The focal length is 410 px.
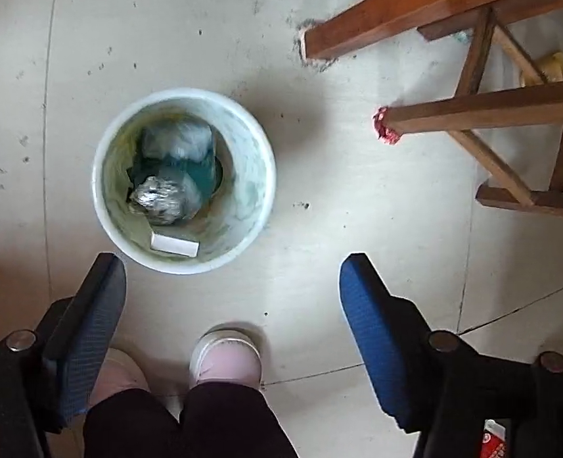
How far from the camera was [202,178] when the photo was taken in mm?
451

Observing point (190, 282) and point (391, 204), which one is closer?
point (190, 282)

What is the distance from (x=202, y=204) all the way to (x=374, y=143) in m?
0.341

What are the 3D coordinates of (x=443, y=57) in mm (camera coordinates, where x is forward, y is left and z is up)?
(702, -331, 321)

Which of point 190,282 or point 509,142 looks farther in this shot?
point 509,142

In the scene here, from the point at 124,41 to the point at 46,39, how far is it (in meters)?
0.114

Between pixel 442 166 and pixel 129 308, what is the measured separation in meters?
0.607

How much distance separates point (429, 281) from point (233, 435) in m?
0.490

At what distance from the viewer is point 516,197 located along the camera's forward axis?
64.1 cm

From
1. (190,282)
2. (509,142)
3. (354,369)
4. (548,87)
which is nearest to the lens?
(548,87)

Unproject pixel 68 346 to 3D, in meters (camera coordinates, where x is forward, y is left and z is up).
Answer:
(0.076, 0.045, -0.027)

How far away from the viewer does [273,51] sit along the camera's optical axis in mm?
569

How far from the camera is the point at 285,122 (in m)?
0.596

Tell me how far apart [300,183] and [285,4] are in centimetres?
28.3

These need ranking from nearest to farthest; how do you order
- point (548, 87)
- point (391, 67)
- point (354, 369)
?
point (548, 87)
point (391, 67)
point (354, 369)

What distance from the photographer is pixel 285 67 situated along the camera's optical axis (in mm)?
580

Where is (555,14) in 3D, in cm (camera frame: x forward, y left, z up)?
(85.2, -82.8, 56.3)

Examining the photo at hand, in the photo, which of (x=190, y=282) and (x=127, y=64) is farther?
(x=190, y=282)

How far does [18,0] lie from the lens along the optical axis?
40.9 cm

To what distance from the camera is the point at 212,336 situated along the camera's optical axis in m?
0.601

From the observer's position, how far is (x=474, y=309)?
85.4cm

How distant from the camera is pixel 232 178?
1.629 feet

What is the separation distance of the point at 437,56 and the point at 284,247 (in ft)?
1.542
